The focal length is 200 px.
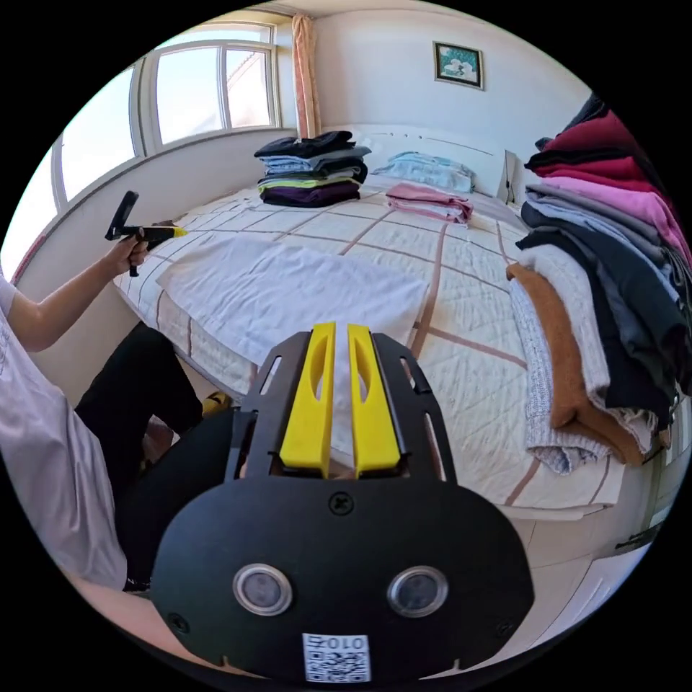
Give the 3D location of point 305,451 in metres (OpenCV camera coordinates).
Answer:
(-0.013, 0.033, 0.062)

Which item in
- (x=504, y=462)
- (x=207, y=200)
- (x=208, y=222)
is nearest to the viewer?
(x=504, y=462)

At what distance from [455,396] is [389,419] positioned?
0.588 ft

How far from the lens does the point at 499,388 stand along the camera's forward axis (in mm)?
206

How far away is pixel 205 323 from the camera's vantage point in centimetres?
30.7

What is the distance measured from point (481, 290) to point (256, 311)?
1.347 feet

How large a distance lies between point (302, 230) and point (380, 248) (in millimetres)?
233

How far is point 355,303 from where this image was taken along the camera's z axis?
288 mm

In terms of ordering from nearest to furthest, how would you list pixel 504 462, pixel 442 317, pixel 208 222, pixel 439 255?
pixel 504 462, pixel 442 317, pixel 439 255, pixel 208 222

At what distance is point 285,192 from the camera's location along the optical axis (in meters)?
0.665

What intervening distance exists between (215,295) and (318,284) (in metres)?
0.204

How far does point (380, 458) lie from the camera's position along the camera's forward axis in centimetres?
6.1

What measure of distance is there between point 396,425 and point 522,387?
250mm

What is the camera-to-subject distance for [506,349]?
238mm

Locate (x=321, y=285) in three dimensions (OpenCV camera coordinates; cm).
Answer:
(-4.1, -11.2, 32.2)

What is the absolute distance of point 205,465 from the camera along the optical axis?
0.204m

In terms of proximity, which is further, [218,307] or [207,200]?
[207,200]

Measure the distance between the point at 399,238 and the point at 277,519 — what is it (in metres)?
0.548

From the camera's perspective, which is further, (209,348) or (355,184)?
(355,184)

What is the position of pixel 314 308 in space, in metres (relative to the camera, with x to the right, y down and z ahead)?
(-0.047, -0.067, 0.293)

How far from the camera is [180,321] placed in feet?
1.128

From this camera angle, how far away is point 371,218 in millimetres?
545

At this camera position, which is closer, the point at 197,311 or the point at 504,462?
the point at 504,462
